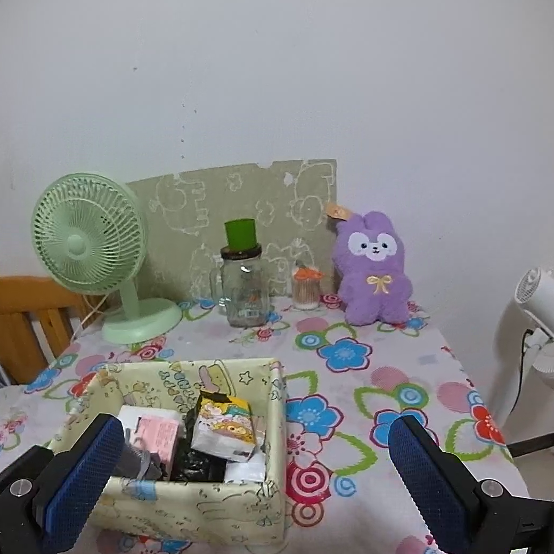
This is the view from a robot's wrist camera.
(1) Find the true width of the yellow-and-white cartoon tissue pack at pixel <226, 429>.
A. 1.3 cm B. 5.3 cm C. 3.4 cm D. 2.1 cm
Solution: B
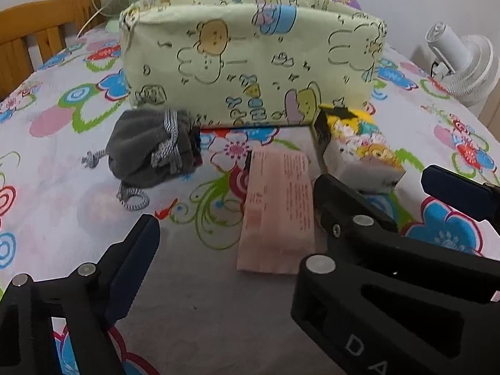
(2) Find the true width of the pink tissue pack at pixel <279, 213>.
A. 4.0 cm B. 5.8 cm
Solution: A
